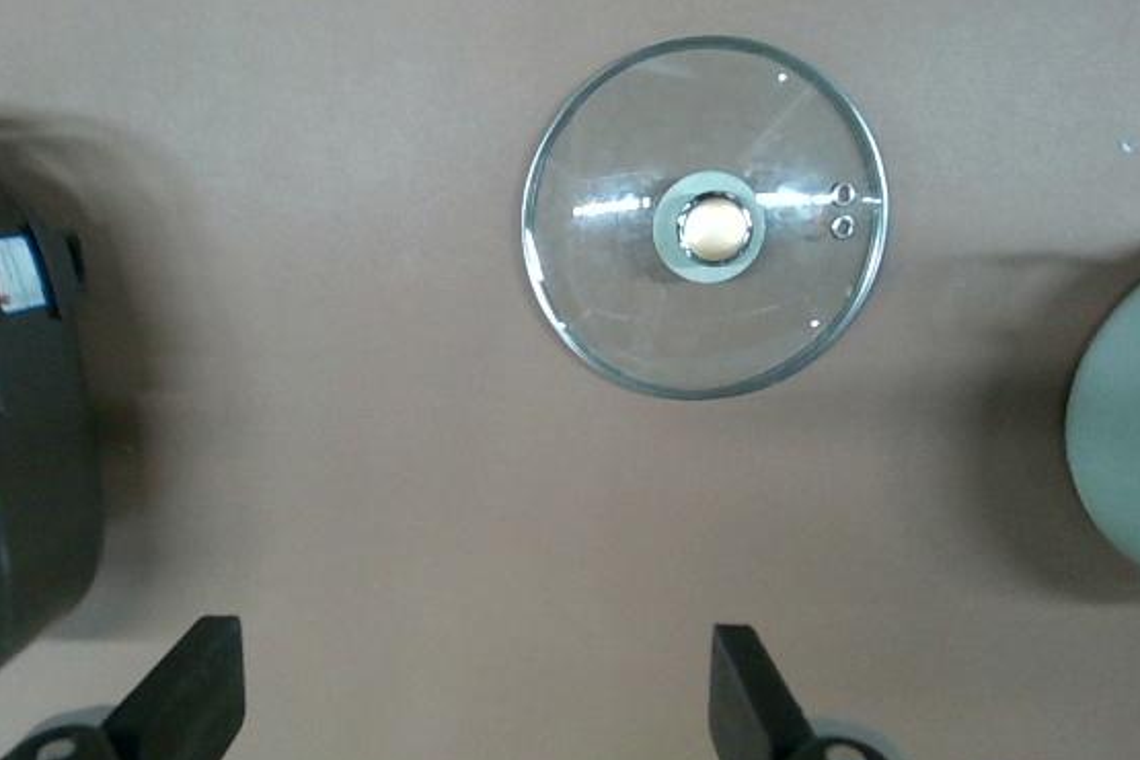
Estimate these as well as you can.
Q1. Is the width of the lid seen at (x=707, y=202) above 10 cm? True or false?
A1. True.

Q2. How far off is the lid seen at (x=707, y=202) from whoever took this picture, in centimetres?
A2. 48.3 cm.

